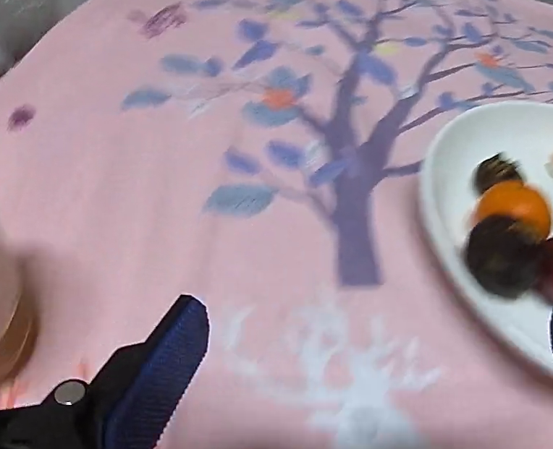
How far back from the lens is the point at 307,15? Answer in centimeters. -> 44.2cm.
Farther one, the point at 344,149 or the point at 321,254? -> The point at 344,149 is the farther one.
Estimate how far from the lens the point at 523,340 is. Answer in centimeters. -> 16.4cm, roughly.
Say which is more distant from the camera: the point at 459,264 or the point at 162,379. -> I'd go with the point at 459,264.
Measure the point at 115,97 to the point at 307,15, straight line. Answer in centimeters. -> It comes to 22.9cm.
